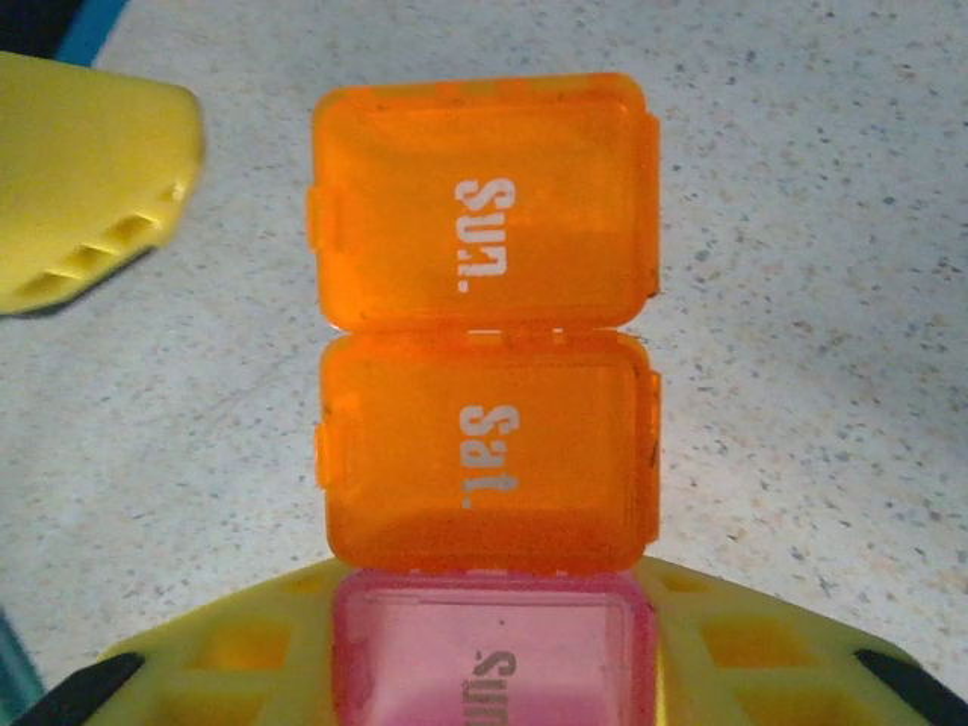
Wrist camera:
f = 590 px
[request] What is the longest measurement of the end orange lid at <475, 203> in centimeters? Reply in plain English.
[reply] The physical length of the end orange lid at <475, 203> comes to roughly 4.2 cm.
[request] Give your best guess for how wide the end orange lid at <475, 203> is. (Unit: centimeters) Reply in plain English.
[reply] The real-world width of the end orange lid at <475, 203> is close to 2.8 cm.
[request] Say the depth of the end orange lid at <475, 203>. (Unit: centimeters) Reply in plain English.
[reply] Looking through the camera, the end orange lid at <475, 203> is about 6.8 cm away.
